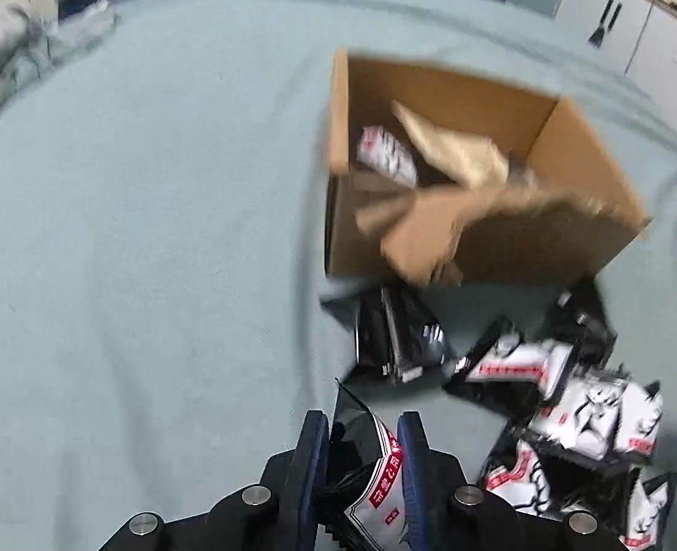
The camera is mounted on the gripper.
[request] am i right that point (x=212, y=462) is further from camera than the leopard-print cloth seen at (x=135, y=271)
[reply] I can't answer that: there isn't a leopard-print cloth in the photo.
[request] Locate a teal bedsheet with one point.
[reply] (x=123, y=250)
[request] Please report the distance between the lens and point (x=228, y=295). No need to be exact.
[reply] 20 cm
